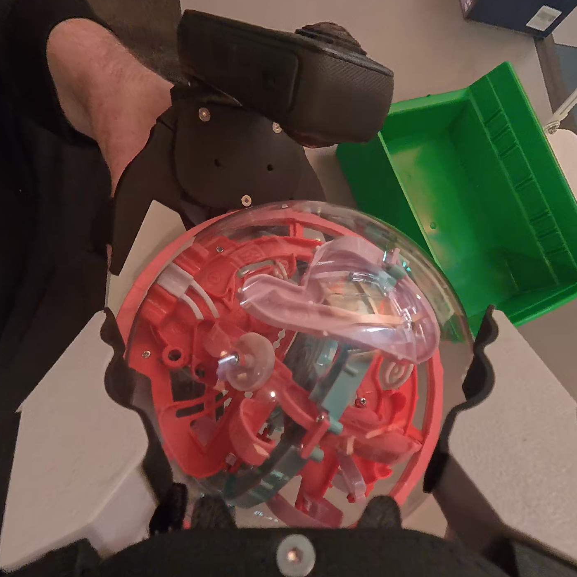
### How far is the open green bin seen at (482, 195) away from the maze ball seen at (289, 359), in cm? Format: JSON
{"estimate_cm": 47.1}

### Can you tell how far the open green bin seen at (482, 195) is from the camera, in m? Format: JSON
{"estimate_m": 0.477}

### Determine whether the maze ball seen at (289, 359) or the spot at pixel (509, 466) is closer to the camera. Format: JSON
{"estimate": "spot at pixel (509, 466)"}

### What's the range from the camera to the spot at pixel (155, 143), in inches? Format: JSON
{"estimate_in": 6.4}

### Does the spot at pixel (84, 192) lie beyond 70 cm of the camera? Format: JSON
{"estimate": false}

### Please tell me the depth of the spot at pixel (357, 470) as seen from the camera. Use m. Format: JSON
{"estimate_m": 0.123}

